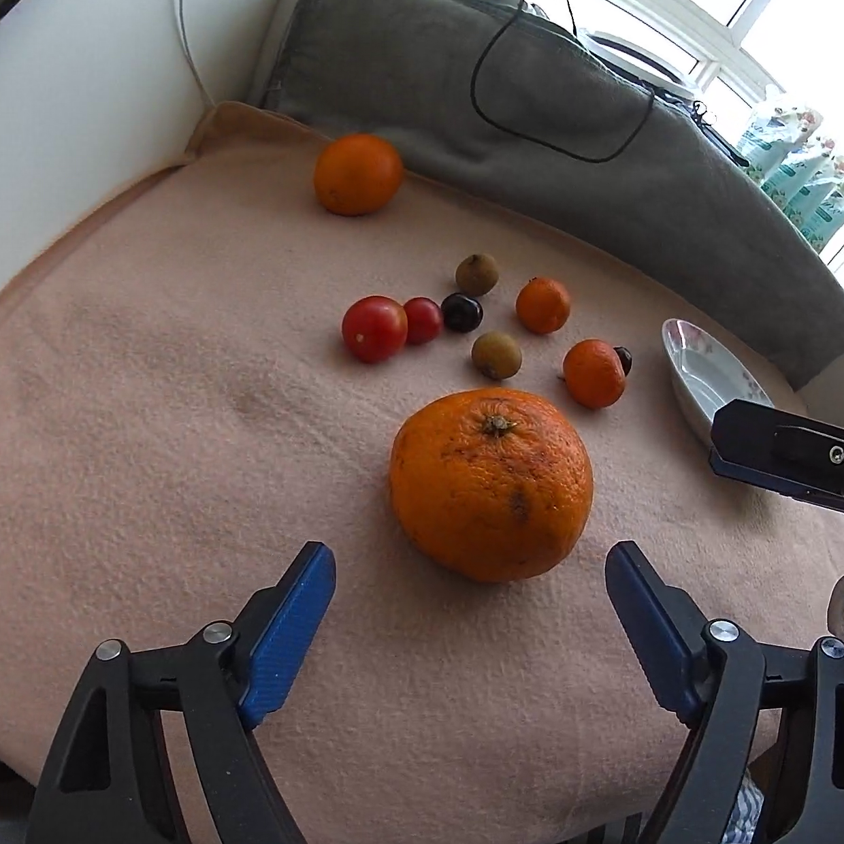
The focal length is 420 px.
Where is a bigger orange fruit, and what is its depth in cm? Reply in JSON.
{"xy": [488, 469], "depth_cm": 12.1}
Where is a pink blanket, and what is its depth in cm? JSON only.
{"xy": [159, 414], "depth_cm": 12.7}
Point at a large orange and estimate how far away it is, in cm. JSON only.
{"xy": [360, 171], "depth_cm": 24.1}
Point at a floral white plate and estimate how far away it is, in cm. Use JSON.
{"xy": [708, 377], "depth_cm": 34.5}
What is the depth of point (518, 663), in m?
0.132
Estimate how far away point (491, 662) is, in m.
0.128
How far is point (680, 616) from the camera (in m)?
0.077
